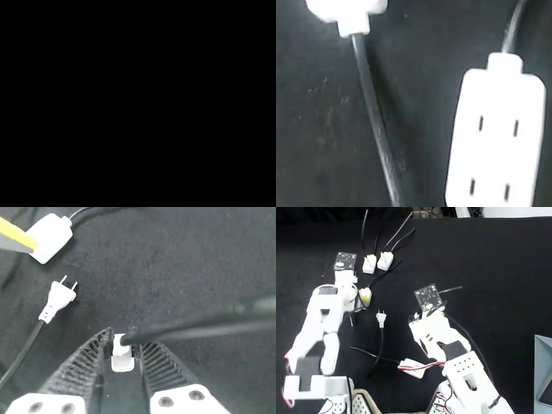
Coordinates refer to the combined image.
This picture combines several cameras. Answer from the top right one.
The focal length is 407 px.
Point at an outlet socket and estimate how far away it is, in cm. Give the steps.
Pixel: (494, 150)
Edges: (453, 129), (541, 143)
Span in the image = √((541 - 453)² + (143 - 129)²) = 89 px
Physical span ≈ 2.8 cm
Depth = focal length · physical span / span in the image = 407 · 2.8 / 89 = 12.8 cm
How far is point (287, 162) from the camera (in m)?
0.154
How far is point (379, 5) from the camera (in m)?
0.142
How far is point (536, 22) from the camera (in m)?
0.146
